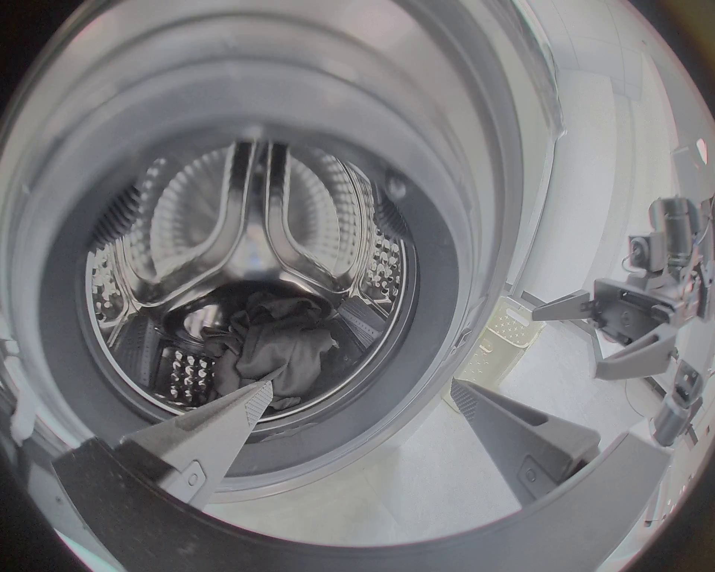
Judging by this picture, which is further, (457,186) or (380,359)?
(380,359)

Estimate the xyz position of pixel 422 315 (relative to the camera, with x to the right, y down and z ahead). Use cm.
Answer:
(6.3, 2.9, 18.1)

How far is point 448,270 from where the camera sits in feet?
0.420

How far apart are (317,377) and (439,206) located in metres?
0.262

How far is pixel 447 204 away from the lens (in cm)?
8.7

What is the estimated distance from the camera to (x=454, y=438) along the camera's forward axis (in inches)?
19.27

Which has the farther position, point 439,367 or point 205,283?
point 205,283

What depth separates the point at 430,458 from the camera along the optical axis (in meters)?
0.432

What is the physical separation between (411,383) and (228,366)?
0.237 metres

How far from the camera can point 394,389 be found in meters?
0.218

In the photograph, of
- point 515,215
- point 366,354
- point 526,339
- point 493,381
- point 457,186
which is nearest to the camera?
point 457,186

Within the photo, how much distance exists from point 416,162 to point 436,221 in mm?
37

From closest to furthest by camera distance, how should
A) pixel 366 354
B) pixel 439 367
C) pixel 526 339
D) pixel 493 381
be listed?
1. pixel 439 367
2. pixel 366 354
3. pixel 493 381
4. pixel 526 339

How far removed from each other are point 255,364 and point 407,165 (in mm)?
269

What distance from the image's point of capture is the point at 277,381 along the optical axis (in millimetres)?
238

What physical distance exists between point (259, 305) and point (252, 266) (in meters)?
0.068

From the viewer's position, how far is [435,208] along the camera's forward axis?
0.279ft

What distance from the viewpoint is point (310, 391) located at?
25.2 centimetres

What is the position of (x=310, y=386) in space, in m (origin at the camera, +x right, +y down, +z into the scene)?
(-0.066, 0.143, 0.253)

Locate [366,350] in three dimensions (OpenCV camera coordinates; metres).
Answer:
(0.014, 0.092, 0.269)

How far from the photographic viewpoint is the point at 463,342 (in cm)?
21.6

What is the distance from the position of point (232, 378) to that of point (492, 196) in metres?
0.333
